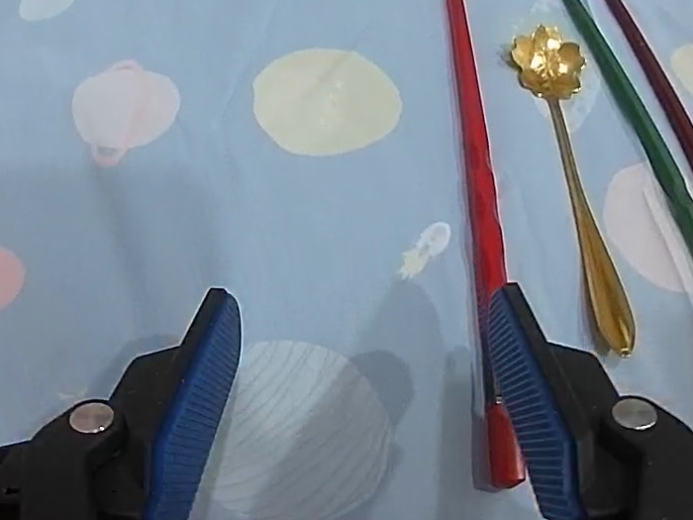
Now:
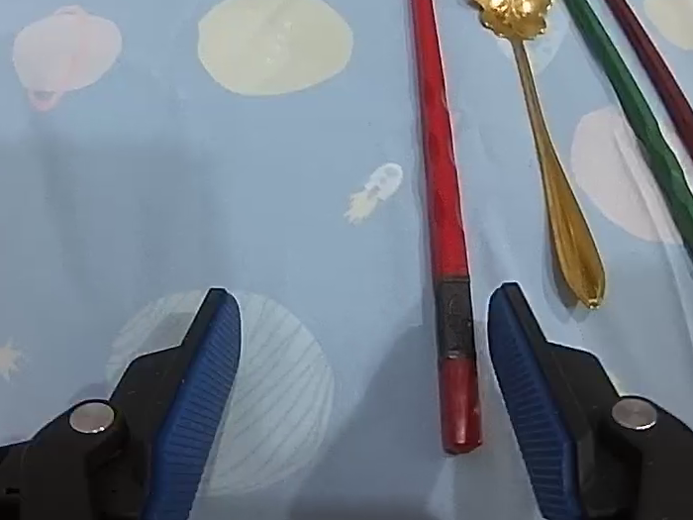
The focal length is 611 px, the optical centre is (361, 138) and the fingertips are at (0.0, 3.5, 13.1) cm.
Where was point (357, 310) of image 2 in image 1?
[410, 361]
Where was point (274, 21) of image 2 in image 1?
[326, 81]
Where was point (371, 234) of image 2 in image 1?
[422, 289]
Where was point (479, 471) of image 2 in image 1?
[521, 508]
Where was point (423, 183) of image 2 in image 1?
[469, 241]
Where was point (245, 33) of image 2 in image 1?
[298, 92]
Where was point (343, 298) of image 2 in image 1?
[395, 350]
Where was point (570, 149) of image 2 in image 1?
[603, 206]
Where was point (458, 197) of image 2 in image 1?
[503, 254]
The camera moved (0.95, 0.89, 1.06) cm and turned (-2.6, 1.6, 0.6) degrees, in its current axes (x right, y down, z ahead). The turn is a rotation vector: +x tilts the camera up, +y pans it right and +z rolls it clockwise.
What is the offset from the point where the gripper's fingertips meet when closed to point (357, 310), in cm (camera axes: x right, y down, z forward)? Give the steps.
Same point in image 1: (410, 361)
Lens distortion: too large to triangulate
Estimated depth: about 13.4 cm
Right of the camera = (x - centre x) * depth / focal length = (357 - 361) * 13.4 / 611 = -0.1 cm
Down from the camera = (y - centre y) * depth / focal length = (310 - 138) * 13.4 / 611 = 3.8 cm
From the fingertips = (right, down, depth) - fingertips = (-0.1, 3.8, 13.4) - (0.0, 3.5, 13.1) = (-0.1, 0.3, 0.3) cm
Between the fingers? yes
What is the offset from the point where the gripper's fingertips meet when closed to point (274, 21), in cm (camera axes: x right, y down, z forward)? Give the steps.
Same point in image 1: (326, 81)
Lens distortion: small
Corrected for the turn = (326, 81) rotated by (2.6, -1.6, -0.6) degrees = (308, 53)
Disparity in x = 308 - 274 = 34 px
Pixels from centre = 308 - 361 = -53 px
Depth = (focal length * move right - pixels from centre * move ahead) / disparity = (611 * 0.95 - (-53) * 1.06) / 34 = (580.45 - (-56.18)) / 34 = 636.63 / 34 = 18.7 cm
Right of the camera = (x - centre x) * depth / focal length = (274 - 361) * 18.7 / 611 = -2.7 cm
Down from the camera = (y - centre y) * depth / focal length = (21 - 138) * 18.7 / 611 = -3.6 cm
From the fingertips = (right, down, depth) - fingertips = (-2.7, -3.6, 18.7) - (0.0, 3.5, 13.1) = (-2.7, -7.1, 5.6) cm
Between the fingers? no
